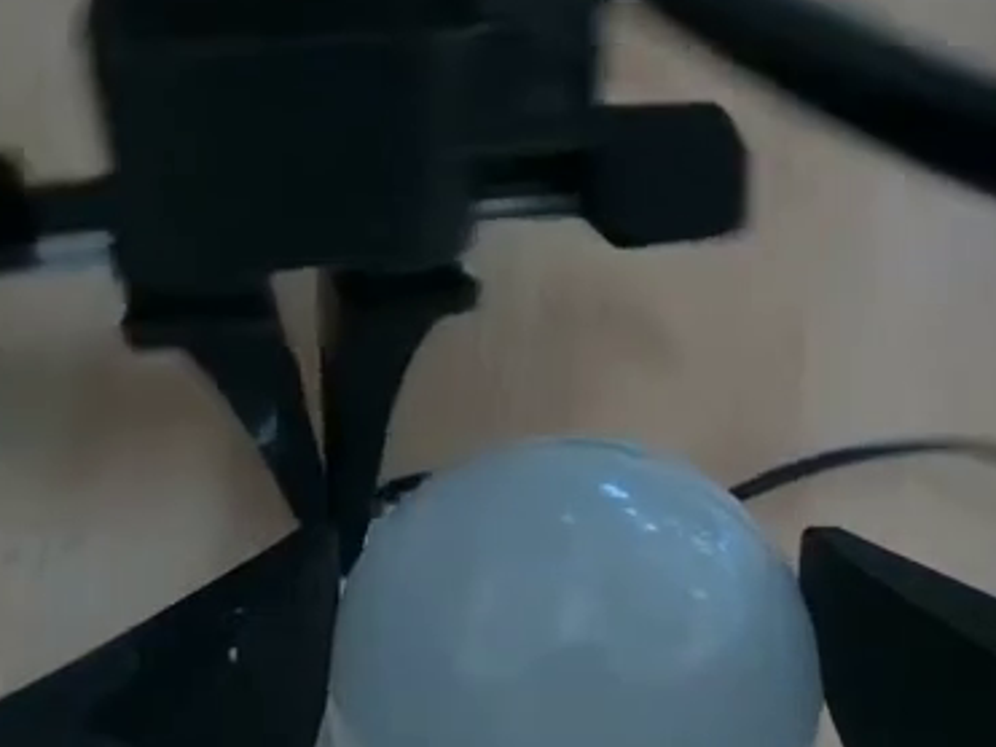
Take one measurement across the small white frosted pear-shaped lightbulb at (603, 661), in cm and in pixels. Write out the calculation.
True span ≈ 5.5 cm
Edges: (334, 661), (817, 661)
Span in pixels = 817 - 334 = 483 px
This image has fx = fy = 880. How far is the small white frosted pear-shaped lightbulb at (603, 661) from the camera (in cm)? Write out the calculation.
Distance = focal length · true span / span in pixels = 880 · 5.5 / 483 = 10.0 cm
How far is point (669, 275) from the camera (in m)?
0.274
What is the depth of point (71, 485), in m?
0.223
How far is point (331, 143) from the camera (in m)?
0.115
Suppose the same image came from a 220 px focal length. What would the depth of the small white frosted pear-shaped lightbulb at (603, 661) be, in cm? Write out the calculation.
Distance = focal length · true span / span in pixels = 220 · 5.5 / 483 = 2.5 cm
